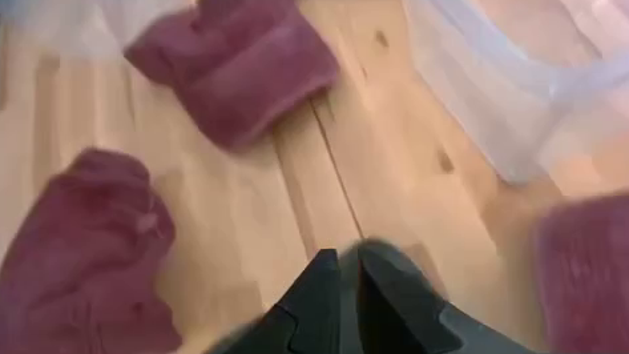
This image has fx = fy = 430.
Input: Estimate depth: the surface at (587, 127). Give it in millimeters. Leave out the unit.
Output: 320
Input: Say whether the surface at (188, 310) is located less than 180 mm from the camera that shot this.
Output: no
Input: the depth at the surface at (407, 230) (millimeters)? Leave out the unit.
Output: 326
